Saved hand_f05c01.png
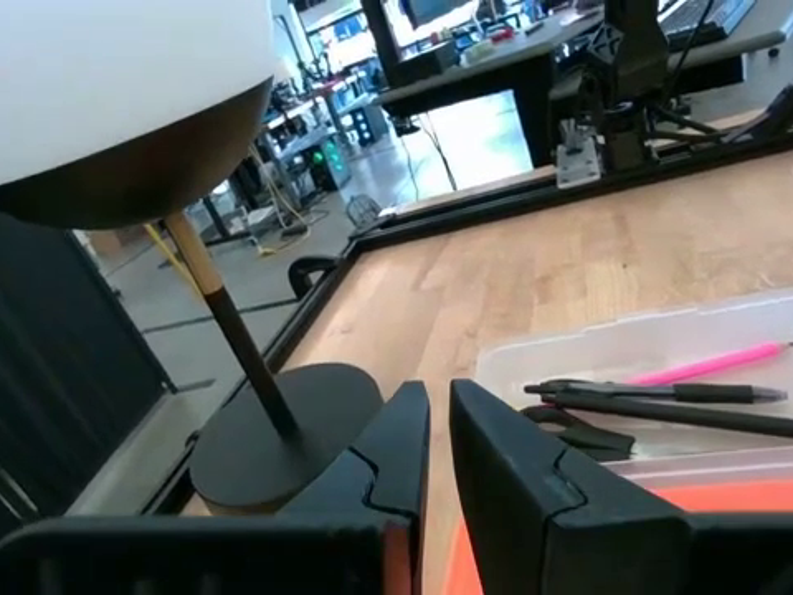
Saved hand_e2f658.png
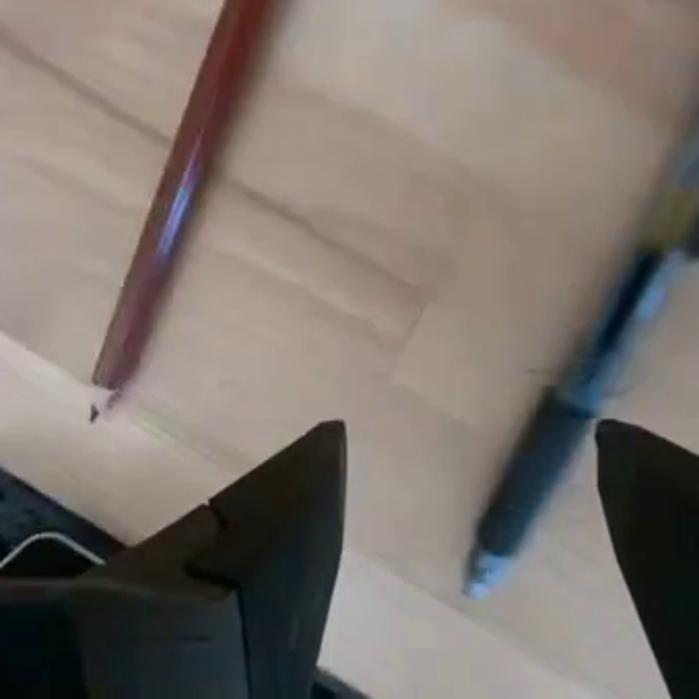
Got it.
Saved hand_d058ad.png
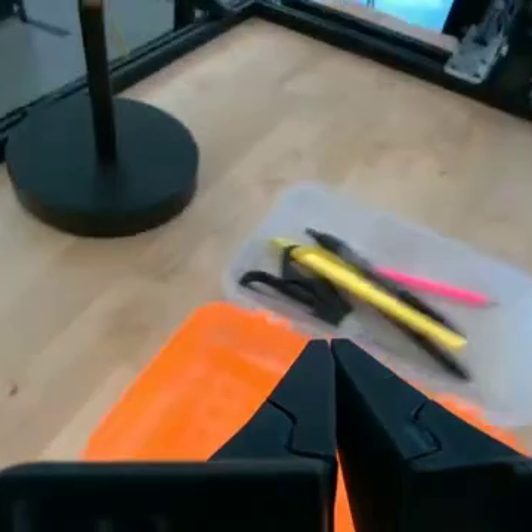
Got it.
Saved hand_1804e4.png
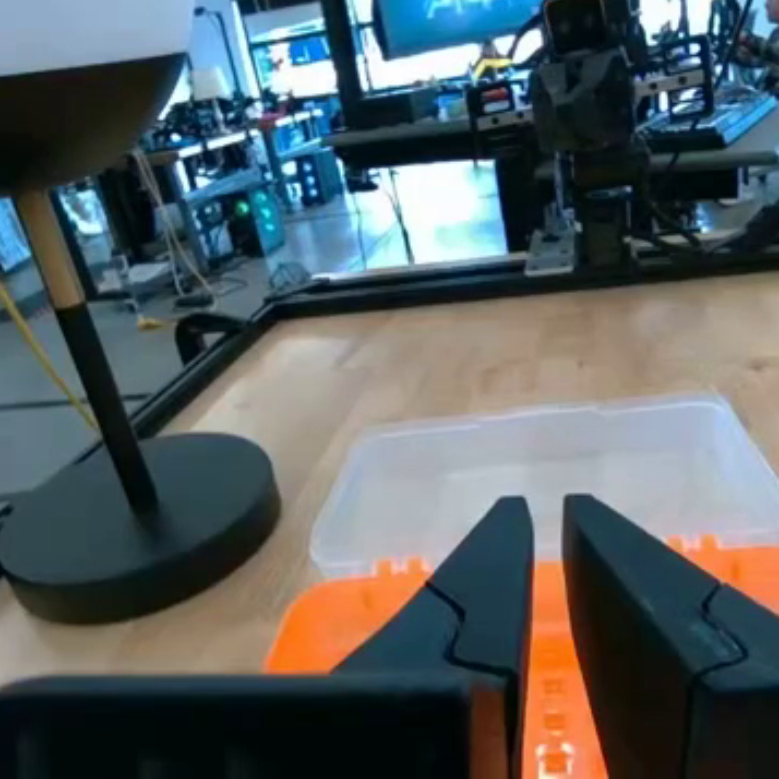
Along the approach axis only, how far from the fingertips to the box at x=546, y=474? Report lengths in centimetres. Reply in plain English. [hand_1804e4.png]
27.4 cm along the approach axis.

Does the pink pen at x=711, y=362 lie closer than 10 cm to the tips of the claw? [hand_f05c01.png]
no

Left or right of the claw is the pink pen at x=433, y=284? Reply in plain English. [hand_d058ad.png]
Looks like right.

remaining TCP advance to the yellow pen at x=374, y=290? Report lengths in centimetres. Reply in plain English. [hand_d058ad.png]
The yellow pen at x=374, y=290 is 22.7 cm ahead.

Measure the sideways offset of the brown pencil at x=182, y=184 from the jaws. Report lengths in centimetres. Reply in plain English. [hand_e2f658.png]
5.4 cm left, roughly.

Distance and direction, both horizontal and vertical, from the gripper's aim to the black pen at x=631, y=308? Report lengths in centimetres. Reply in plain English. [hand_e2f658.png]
2.9 cm right and 1.8 cm up, roughly.

